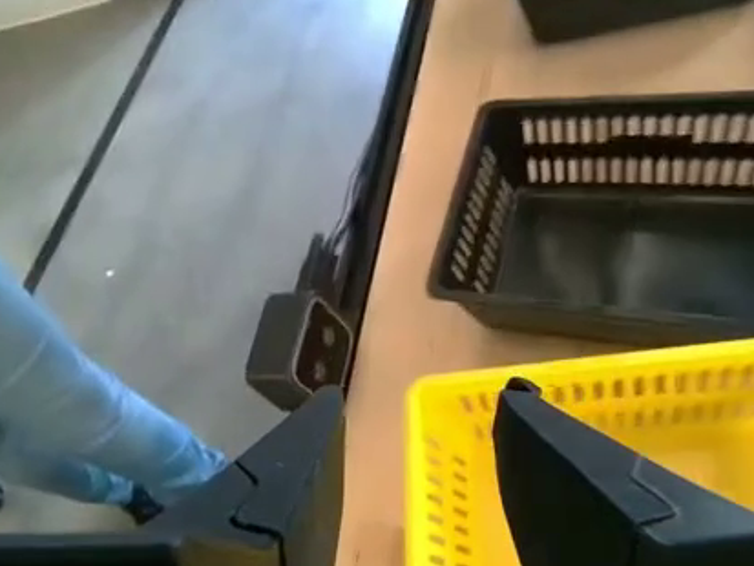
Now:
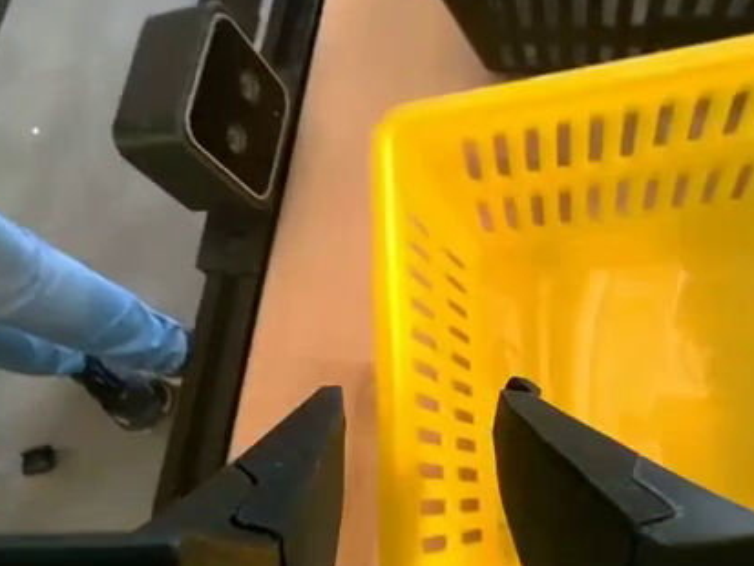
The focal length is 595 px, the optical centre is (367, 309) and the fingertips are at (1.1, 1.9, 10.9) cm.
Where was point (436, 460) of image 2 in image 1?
out of view
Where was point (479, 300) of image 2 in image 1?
[474, 486]
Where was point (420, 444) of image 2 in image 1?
out of view
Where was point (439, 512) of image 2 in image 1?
out of view
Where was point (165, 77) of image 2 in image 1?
[281, 339]
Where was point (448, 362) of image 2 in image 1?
[451, 531]
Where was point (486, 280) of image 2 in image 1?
[481, 478]
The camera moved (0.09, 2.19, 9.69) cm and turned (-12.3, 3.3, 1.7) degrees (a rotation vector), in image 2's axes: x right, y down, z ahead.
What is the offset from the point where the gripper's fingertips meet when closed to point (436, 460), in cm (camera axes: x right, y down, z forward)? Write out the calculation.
In image 1: out of view, so can't triangulate
Depth by eye ≈ 12.1 cm
Right of the camera = (x - centre x) * depth / focal length = (436 - 367) * 12.1 / 595 = 1.4 cm
Down from the camera = (y - centre y) * depth / focal length = (460 - 309) * 12.1 / 595 = 3.1 cm
Offset = (right, down, depth) - fingertips = (1.4, 3.1, 12.1) - (1.1, 1.9, 10.9) = (0.3, 1.2, 1.2) cm
Would the fingertips close on that exact spot? maybe
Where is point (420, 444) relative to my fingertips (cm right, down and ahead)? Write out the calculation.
In image 1: out of view, so can't triangulate
Depth by eye ≈ 11.6 cm
Right of the camera = (x - centre x) * depth / focal length = (420 - 367) * 11.6 / 595 = 1.0 cm
Down from the camera = (y - centre y) * depth / focal length = (444 - 309) * 11.6 / 595 = 2.6 cm
Offset = (right, down, depth) - fingertips = (1.0, 2.6, 11.6) - (1.1, 1.9, 10.9) = (-0.1, 0.7, 0.7) cm
Would the fingertips close on that exact spot? yes
